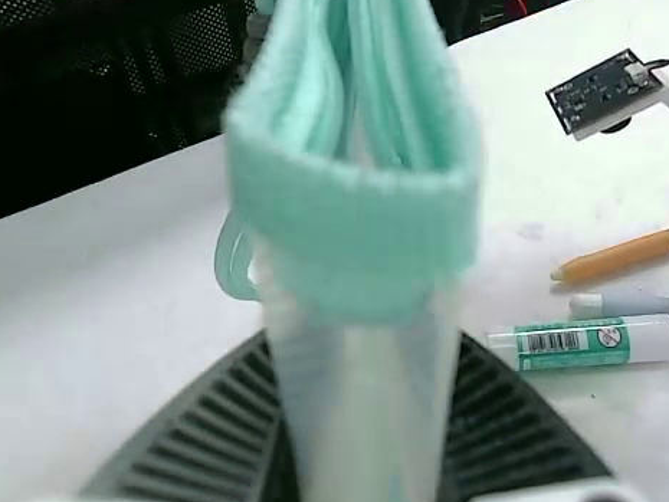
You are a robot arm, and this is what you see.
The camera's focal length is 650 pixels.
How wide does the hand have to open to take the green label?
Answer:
1.7 cm
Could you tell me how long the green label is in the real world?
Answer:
4.7 cm
